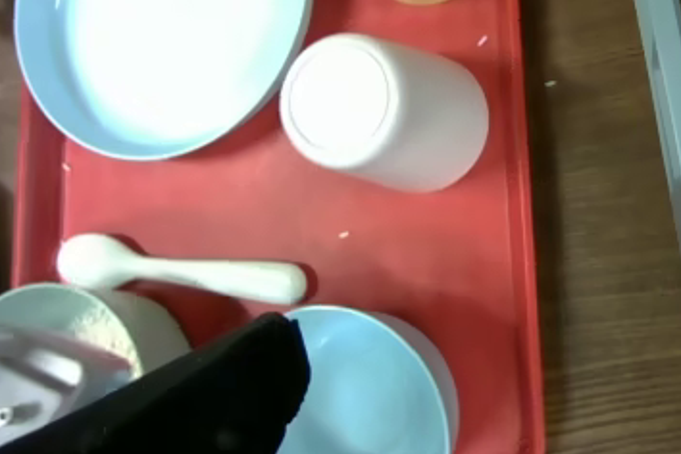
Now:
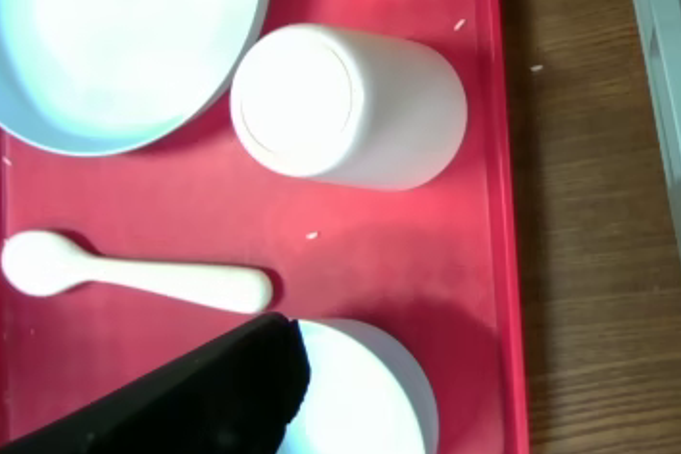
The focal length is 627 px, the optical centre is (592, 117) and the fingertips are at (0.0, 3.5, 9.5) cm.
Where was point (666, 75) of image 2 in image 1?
[666, 85]
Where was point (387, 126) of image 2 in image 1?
[418, 130]
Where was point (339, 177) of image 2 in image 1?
[373, 176]
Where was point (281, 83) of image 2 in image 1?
[327, 86]
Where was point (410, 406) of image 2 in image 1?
[437, 396]
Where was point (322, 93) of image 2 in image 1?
[363, 94]
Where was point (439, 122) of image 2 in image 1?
[463, 129]
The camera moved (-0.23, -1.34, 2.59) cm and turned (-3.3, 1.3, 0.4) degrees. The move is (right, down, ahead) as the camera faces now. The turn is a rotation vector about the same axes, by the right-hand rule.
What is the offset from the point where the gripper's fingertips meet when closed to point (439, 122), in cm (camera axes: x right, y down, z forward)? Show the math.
Same point in image 1: (463, 129)
Lens distortion: small
Without the rotation = (463, 129) rotated by (3.3, -1.3, -0.4) degrees = (448, 94)
Parallax in y = 94 - 122 = -28 px
Pixels from centre = 94 - 117 = -23 px
Depth = (focal length * move down - pixels from centre * move ahead) / parallax = (627 * (-1.34) - (-23) * 2.59) / (-28) = (-840.18 - (-59.57)) / (-28) = -780.61 / (-28) = 27.9 cm
Right of the camera = (x - centre x) * depth / focal length = (439 - 592) * 27.9 / 627 = -6.8 cm
Down from the camera = (y - centre y) * depth / focal length = (122 - 117) * 27.9 / 627 = 0.2 cm
Offset = (right, down, depth) - fingertips = (-6.8, 0.2, 27.9) - (0.0, 3.5, 9.5) = (-6.8, -3.3, 18.4) cm
Between the fingers? no
